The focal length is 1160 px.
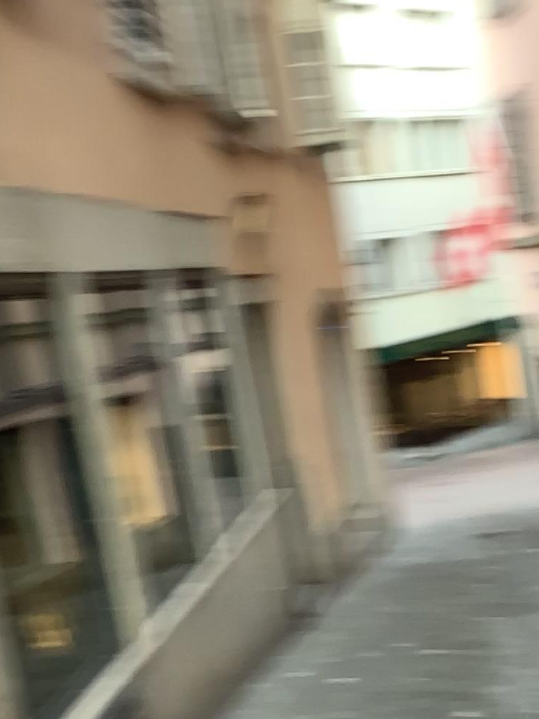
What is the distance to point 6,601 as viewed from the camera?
4.07 m

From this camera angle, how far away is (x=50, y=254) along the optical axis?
488 cm

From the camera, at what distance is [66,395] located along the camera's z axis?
491 centimetres

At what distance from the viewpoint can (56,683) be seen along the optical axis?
4357 mm

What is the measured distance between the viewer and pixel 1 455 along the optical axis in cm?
424

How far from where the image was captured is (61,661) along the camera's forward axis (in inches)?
176
